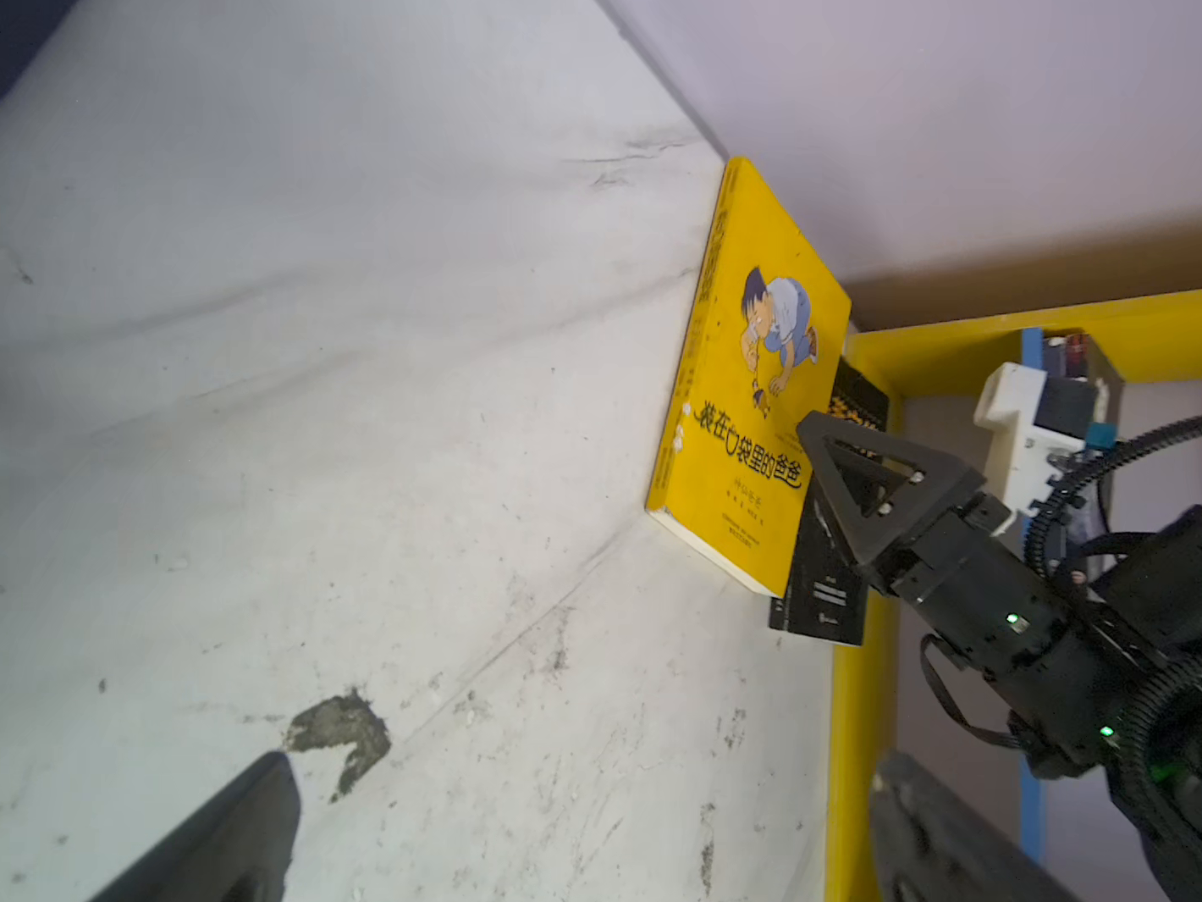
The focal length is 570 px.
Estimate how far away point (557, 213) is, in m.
0.229
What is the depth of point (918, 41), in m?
0.297
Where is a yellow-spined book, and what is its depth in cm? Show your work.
Location: (766, 333)
Edge pixels: (712, 559), (792, 221)
Apparent size = sqrt((792 - 712)**2 + (559 - 221)**2) = 347 px
Real size ~ 21.4 cm
Depth = focal length * real size / apparent size = 570 * 21.4 / 347 = 35.2 cm
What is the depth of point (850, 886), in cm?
50.2
